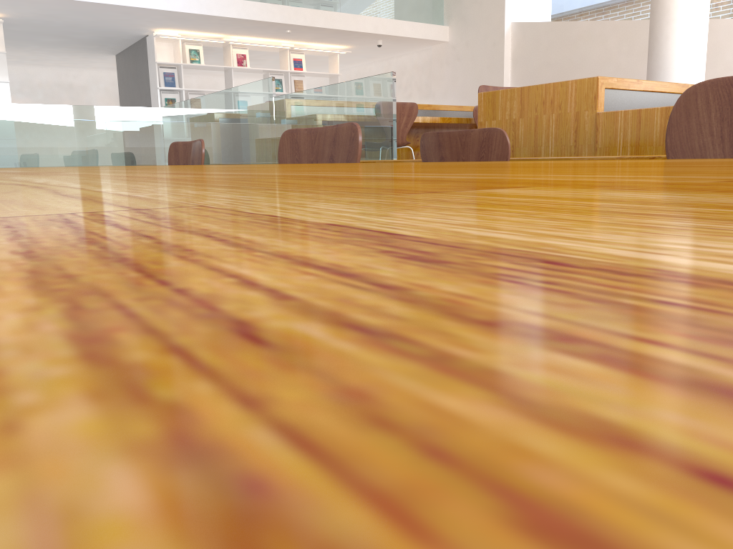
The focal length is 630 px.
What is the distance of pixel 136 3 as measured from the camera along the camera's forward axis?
7.06m

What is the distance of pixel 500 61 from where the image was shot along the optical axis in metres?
8.73

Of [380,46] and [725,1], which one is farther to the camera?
[380,46]

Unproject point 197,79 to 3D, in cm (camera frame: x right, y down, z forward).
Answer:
(-341, -395, 1285)

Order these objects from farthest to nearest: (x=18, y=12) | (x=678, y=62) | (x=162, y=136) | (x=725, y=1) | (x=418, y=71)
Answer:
(x=418, y=71) → (x=18, y=12) → (x=725, y=1) → (x=678, y=62) → (x=162, y=136)

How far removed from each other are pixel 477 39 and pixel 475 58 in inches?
9.9

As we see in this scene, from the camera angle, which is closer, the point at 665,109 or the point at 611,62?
the point at 665,109

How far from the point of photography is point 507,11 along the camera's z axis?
28.2 feet

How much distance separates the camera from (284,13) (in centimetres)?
804

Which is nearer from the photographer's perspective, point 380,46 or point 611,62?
point 611,62

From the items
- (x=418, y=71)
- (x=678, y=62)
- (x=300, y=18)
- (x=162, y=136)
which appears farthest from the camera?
(x=418, y=71)

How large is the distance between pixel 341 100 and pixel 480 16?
18.5ft

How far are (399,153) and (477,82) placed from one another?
13.3 ft

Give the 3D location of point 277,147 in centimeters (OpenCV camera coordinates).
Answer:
(-46, -66, 329)

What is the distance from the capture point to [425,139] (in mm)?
2018

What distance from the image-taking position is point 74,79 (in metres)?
11.6

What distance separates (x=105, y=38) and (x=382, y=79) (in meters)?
6.62

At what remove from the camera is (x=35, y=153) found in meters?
2.60

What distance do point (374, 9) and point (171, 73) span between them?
293 cm

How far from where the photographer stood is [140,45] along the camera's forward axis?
8.93 meters

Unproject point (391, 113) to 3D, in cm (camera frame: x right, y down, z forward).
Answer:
(15, -95, 374)

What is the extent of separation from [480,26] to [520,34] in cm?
67

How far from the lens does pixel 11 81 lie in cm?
1107
